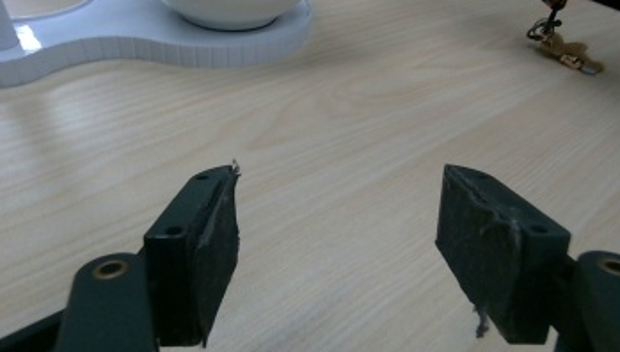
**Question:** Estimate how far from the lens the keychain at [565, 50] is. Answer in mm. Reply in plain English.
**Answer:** The distance from the camera to the keychain at [565, 50] is 334 millimetres.

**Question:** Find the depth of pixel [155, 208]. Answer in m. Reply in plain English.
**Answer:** Pixel [155, 208] lies at roughly 0.166 metres from the camera.

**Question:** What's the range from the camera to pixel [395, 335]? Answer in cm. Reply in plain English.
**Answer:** In this image, the depth of pixel [395, 335] is roughly 14.0 centimetres.

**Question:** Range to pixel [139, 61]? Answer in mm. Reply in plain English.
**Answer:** Seen from the camera, pixel [139, 61] lies at a depth of 249 millimetres.

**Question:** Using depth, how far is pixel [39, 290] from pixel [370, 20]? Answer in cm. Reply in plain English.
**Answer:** Straight-line distance, pixel [39, 290] to pixel [370, 20]: 31.8 centimetres.

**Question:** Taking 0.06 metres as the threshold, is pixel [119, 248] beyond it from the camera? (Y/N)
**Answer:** Y

